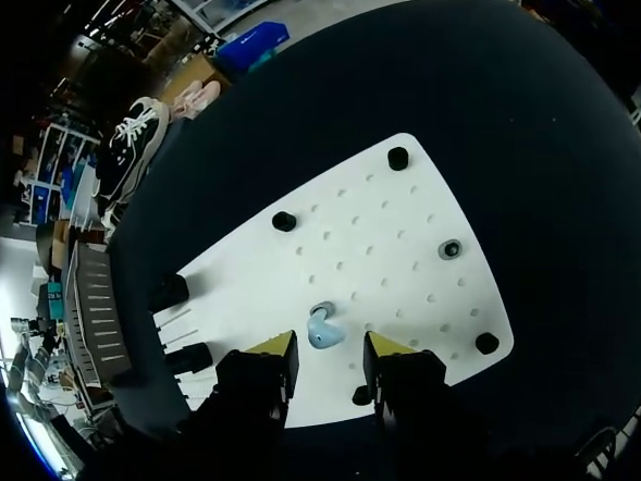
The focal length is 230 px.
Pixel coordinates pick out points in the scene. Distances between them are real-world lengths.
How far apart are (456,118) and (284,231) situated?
0.480 feet

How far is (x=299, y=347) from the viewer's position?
13.8cm

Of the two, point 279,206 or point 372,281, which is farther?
point 279,206

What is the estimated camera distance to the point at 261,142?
17.9 centimetres

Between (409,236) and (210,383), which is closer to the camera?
(409,236)

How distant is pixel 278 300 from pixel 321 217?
0.06 meters

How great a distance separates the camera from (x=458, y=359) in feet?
0.34

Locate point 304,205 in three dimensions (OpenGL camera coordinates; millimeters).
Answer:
(-11, 23, -148)

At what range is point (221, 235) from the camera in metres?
0.18

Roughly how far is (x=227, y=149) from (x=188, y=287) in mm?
132

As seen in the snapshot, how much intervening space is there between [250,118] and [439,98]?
165 mm

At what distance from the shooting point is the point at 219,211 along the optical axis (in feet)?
0.61

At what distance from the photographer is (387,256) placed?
0.415ft

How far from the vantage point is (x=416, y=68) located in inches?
5.52

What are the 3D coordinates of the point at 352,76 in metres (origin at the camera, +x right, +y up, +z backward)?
(0.025, 0.141, -0.159)

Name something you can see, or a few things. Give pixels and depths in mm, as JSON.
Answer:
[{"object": "board", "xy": [397, 236], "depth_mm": 126}]

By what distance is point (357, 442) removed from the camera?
0.12 m

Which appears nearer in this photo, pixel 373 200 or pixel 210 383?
pixel 373 200
